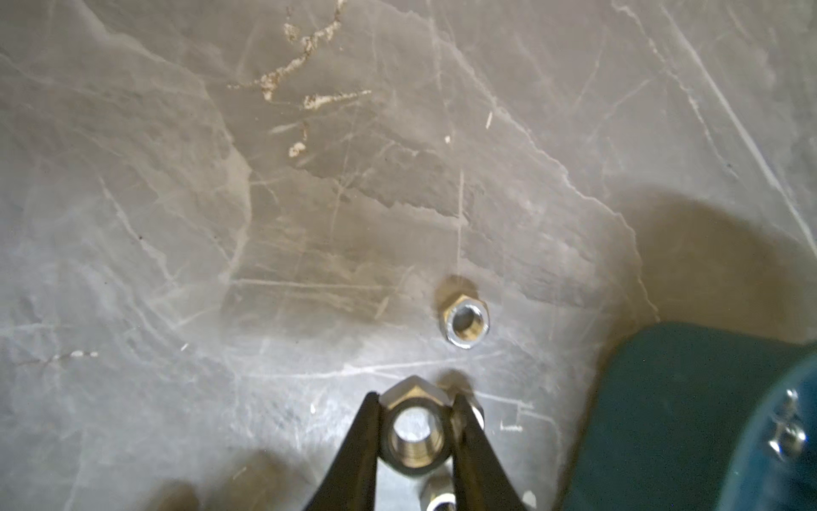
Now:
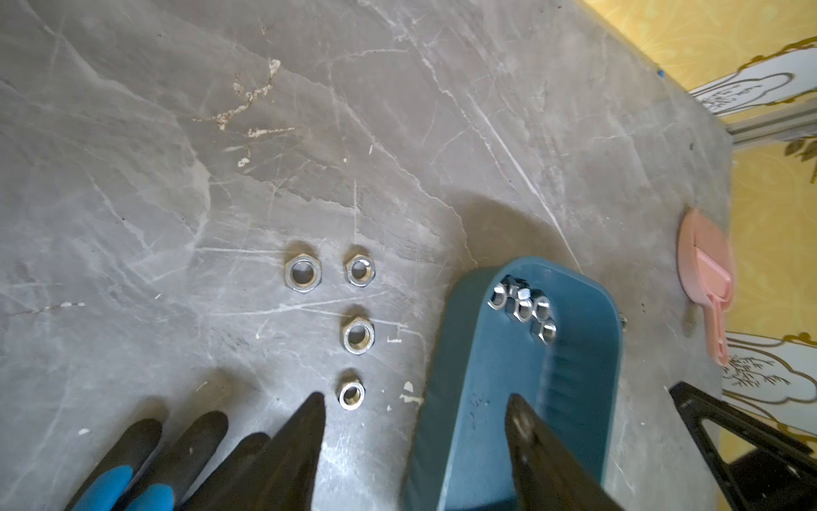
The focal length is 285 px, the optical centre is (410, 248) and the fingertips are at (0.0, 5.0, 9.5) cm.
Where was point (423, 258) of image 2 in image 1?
[565, 300]
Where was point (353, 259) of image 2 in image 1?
[456, 303]
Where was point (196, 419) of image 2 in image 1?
out of view
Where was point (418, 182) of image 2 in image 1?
[565, 172]
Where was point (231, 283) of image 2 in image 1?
[279, 331]
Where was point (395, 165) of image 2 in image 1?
[529, 144]
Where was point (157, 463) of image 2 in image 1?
out of view
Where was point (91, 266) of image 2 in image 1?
[104, 303]
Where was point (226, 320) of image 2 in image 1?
[271, 383]
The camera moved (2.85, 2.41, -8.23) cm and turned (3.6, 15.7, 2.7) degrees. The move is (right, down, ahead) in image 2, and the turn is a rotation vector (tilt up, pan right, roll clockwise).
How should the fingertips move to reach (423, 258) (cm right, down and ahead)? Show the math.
Same point in image 1: (565, 300)
Lens distortion: small
With the camera's turn undone = (565, 300) rotated by (-3.6, -15.7, -2.7) degrees = (479, 308)
Parallax in x = 479 - 423 = 56 px
Pixels from centre = 479 - 410 = 69 px
Depth = (focal length · move right - pixels from centre · move ahead) / parallax = (285 · 2.85 - 69 · (-8.23)) / 56 = (812.25 - (-567.87)) / 56 = 1380.12 / 56 = 24.6 cm
Right of the camera = (x - centre x) · depth / focal length = (423 - 410) · 24.6 / 285 = 1.1 cm
Down from the camera = (y - centre y) · depth / focal length = (258 - 248) · 24.6 / 285 = 0.9 cm
From the fingertips = (right, down, depth) - fingertips = (1.1, 0.9, 24.6) - (0.0, 5.0, 9.5) = (1.1, -4.1, 15.1) cm
Would closing now pinch that exact spot? no
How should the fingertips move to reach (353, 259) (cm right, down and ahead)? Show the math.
Same point in image 1: (456, 303)
Lens distortion: small
With the camera's turn undone = (456, 303) rotated by (-3.6, -15.7, -2.7) degrees = (380, 321)
Parallax in y = 321 - 259 = 62 px
Pixels from centre = 321 - 248 = 73 px
Depth = (focal length · move down - pixels from centre · move ahead) / parallax = (285 · 2.41 - 73 · (-8.23)) / 62 = (686.85 - (-600.79)) / 62 = 1287.64 / 62 = 20.8 cm
Right of the camera = (x - centre x) · depth / focal length = (353 - 410) · 20.8 / 285 = -4.2 cm
Down from the camera = (y - centre y) · depth / focal length = (259 - 248) · 20.8 / 285 = 0.8 cm
From the fingertips = (right, down, depth) - fingertips = (-4.2, 0.8, 20.8) - (0.0, 5.0, 9.5) = (-4.2, -4.2, 11.3) cm
Would closing now pinch that exact spot? no
